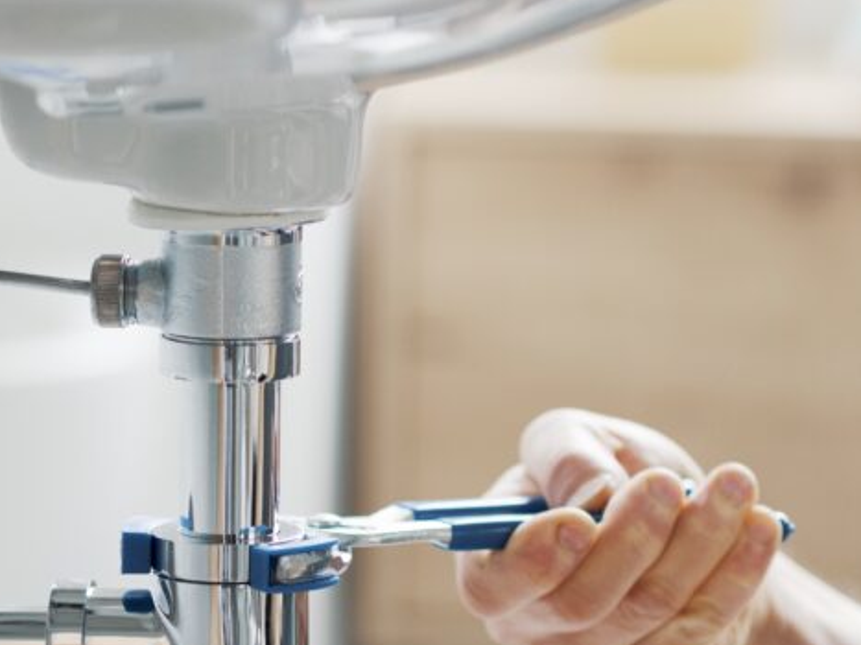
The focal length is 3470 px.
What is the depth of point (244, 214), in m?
1.04
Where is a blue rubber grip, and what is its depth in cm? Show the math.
Pixel: (498, 520)
Edge pixels: (399, 505), (797, 526)
Size in the image = sqrt((797 - 399)**2 + (526 - 505)**2) = 399 px
Real size ~ 13.1 cm
Depth = focal length * real size / size in the image = 3470 * 13.1 / 399 = 113.9 cm
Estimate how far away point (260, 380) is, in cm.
106.4
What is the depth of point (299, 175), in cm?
103.9
